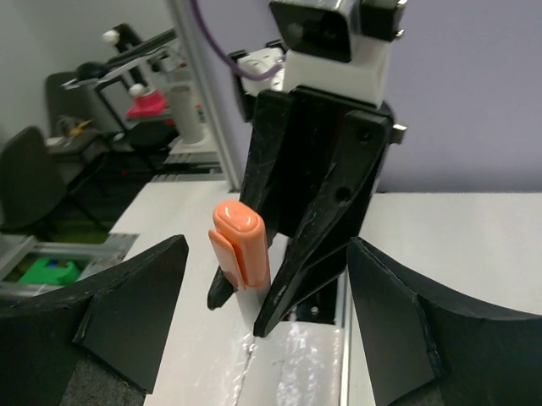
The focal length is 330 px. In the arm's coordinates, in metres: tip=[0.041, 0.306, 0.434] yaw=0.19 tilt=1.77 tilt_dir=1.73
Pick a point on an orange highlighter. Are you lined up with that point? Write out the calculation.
Orange highlighter: pixel (238, 238)
Going straight down, the gripper lands at: (275, 284)
Gap right in the picture ≈ -0.007 m
Gap up in the picture ≈ -0.013 m (measured in the arm's xy plane; from this camera angle, the point appears above the landing spot)
Picture right, in the arm's axes = (cos(yaw), sin(yaw)) = (cos(0.19), sin(0.19)) = (0.982, 0.189)
Picture up, in the arm's axes = (-sin(yaw), cos(yaw)) = (-0.189, 0.982)
Move = gap right × picture right + gap up × picture up = -0.007 × (0.982, 0.189) + (-0.013) × (-0.189, 0.982) = (-0.004, -0.014) m
Target = tip + move = (0.041, 0.306) + (-0.004, -0.014) = (0.037, 0.292) m
Distance to move = √((-0.004)² + (-0.014)²) = 0.015 m
Lined up (within 0.02 m)? 0.015 < 0.02, so yes
